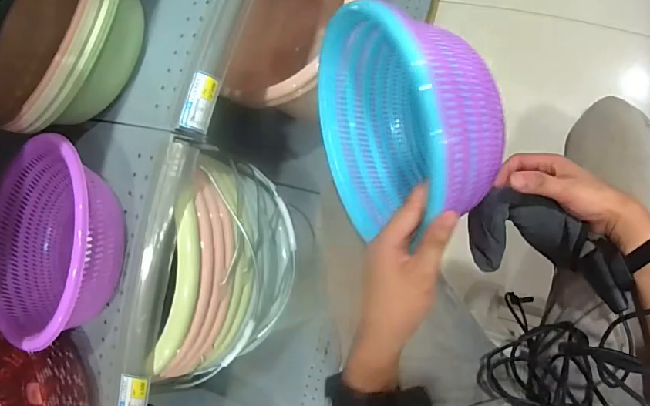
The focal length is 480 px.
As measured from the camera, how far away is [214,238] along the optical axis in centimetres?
61.3

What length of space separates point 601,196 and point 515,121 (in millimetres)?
747

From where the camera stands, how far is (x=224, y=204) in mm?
660

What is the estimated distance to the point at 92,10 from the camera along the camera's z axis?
0.471 metres

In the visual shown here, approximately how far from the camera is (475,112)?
15.63 inches

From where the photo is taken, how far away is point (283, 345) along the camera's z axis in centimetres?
116.7

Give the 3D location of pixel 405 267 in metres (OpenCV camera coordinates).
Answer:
(0.066, 0.053, 0.383)

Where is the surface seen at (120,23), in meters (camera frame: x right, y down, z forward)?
(-0.263, -0.229, 0.534)

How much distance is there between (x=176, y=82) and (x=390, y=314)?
402 mm

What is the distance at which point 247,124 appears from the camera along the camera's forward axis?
49.67 inches

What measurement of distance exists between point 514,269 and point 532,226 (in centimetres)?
65.3

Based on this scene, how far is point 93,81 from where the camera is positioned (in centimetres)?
54.2

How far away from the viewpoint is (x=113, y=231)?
540mm

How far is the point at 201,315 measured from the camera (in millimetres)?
596

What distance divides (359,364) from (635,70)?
42.04 inches

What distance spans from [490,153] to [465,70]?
0.261ft

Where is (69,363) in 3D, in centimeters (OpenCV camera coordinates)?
(-33.7, 20.5, 53.0)
